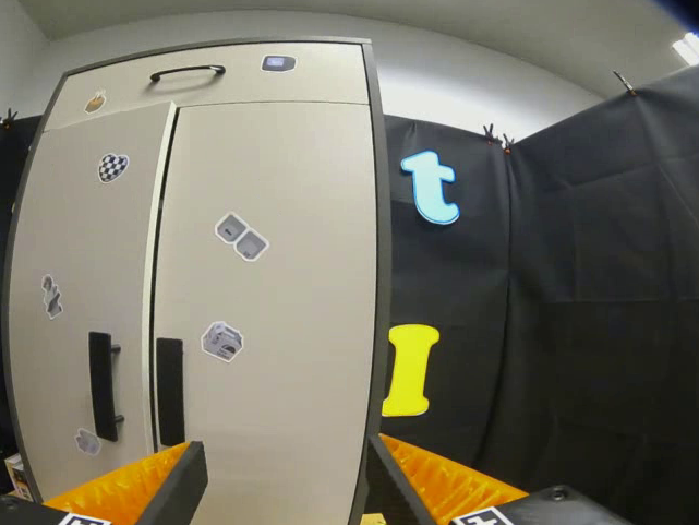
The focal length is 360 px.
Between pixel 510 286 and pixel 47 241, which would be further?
pixel 510 286

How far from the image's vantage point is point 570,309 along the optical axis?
87.0cm

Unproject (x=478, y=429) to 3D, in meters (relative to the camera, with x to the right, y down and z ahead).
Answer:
(0.474, 0.626, 1.021)

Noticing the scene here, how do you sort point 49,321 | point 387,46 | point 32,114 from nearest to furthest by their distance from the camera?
1. point 49,321
2. point 32,114
3. point 387,46

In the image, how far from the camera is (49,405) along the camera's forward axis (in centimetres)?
28.4

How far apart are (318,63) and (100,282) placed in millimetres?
458

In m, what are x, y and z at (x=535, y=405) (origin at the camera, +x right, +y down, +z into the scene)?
(0.601, 0.469, 0.885)

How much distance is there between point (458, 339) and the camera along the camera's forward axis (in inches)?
41.03

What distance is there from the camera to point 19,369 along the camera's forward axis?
0.952 feet

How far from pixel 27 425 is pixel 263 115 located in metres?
0.600

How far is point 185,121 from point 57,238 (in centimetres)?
24.4

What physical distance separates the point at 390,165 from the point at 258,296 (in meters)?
0.869

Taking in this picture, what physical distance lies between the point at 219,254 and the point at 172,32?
1612mm

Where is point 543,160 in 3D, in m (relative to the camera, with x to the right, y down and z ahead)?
(0.695, -0.402, 1.042)

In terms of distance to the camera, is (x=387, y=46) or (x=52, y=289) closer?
(x=52, y=289)

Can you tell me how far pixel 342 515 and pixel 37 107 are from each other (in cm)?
169.7

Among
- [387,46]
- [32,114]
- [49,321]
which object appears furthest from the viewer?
[387,46]

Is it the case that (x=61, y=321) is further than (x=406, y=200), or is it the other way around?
(x=406, y=200)

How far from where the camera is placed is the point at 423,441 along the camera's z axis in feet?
3.174

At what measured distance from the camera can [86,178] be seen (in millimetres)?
331

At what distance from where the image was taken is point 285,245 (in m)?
0.387

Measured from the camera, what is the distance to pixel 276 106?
419mm

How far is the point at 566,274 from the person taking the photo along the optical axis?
35.71 inches
